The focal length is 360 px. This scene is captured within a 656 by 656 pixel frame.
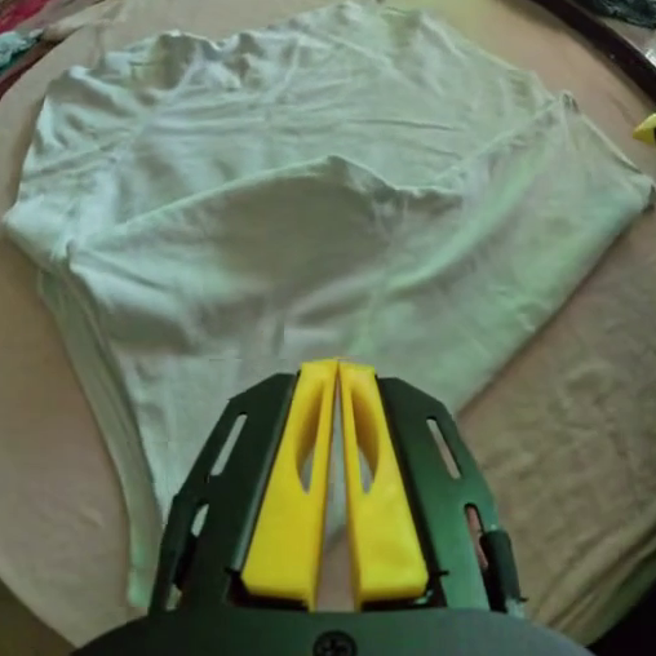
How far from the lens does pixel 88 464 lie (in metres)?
0.170

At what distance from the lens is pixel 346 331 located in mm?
191

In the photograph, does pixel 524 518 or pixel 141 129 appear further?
pixel 141 129

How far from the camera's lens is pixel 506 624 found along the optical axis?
0.041 meters

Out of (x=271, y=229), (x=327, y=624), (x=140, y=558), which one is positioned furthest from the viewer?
(x=271, y=229)

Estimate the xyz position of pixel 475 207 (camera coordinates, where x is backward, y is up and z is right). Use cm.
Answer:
(-22.5, 8.3, 9.8)

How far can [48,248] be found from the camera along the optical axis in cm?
19.2

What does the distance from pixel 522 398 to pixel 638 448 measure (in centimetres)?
10.2

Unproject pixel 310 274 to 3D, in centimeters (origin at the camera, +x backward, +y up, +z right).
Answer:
(-20.2, 3.0, -1.0)

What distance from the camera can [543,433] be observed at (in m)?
0.181

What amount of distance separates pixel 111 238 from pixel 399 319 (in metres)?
0.181

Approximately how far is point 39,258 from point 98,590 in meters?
0.208

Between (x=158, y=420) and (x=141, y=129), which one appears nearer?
(x=158, y=420)

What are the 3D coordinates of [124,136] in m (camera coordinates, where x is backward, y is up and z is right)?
(-0.250, 0.160, -0.165)

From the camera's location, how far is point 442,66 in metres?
0.287

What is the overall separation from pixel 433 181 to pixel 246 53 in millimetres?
224

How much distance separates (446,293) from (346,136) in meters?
0.142

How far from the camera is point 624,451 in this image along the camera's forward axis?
176 mm

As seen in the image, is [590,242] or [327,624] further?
[590,242]

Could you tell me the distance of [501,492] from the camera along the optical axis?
17.1cm

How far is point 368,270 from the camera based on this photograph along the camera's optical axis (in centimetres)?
20.4

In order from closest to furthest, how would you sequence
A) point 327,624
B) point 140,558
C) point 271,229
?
point 327,624
point 140,558
point 271,229

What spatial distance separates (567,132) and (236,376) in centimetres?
34.6
